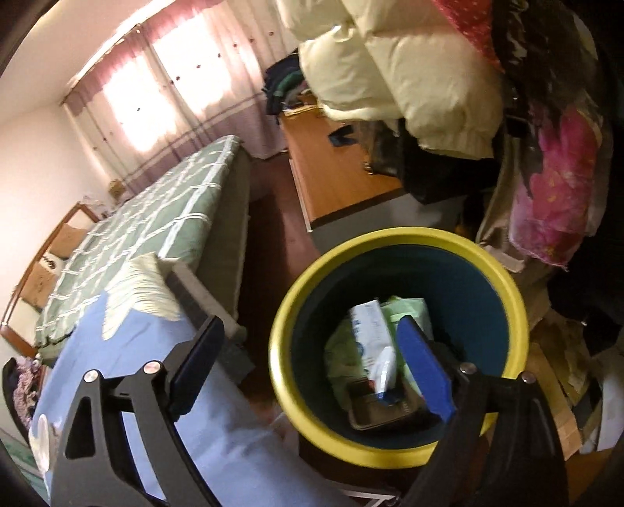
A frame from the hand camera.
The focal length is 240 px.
Question: How far away from the viewer does the bin at x=390, y=250 sit?
Options: 259 mm | 450 mm
Answer: 259 mm

Question: Not the pixel distance, the real one: how far is point x=509, y=295 from the bin at x=390, y=250?
Options: 142 mm | 92 mm
Answer: 142 mm

Question: Estimate how far from the lens point x=211, y=91 is.
Options: 1153 mm | 2025 mm
Answer: 2025 mm

